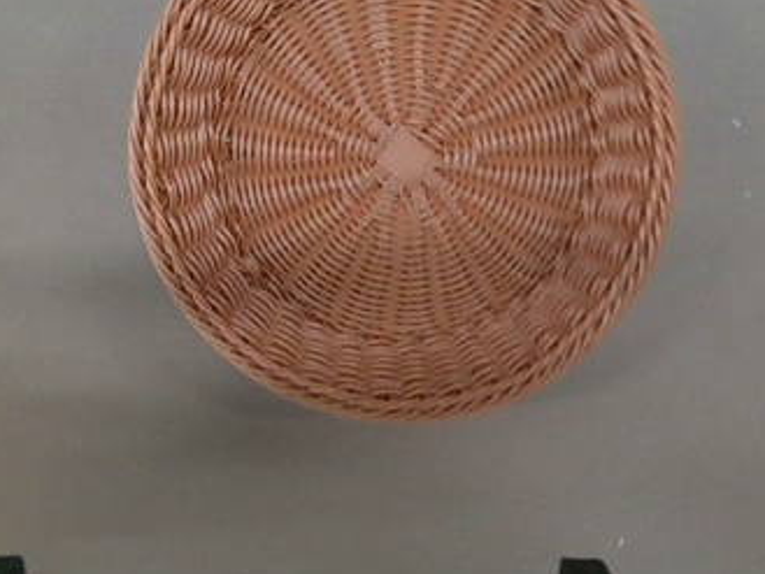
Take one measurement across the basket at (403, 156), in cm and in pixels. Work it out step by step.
Actual size ≈ 29.0 cm
Edges: (131, 145), (677, 145)
Apparent size = 677 − 131 = 546 px
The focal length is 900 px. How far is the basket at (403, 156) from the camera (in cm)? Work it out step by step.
Distance from the camera = focal length × actual size ÷ apparent size = 900 × 29.0 ÷ 546 = 47.8 cm
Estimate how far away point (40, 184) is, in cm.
54.8
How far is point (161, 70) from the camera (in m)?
0.48
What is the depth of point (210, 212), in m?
0.52
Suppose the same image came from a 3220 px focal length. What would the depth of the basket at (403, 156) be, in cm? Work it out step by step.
Distance from the camera = focal length × actual size ÷ apparent size = 3220 × 29.0 ÷ 546 = 171.0 cm
